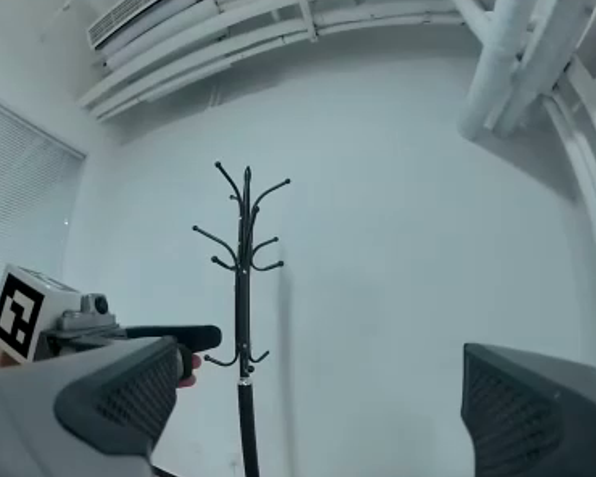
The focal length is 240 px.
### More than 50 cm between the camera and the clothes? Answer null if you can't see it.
null

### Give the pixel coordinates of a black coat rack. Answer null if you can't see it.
(x=247, y=352)

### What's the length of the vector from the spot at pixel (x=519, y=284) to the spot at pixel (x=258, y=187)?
141.2 cm

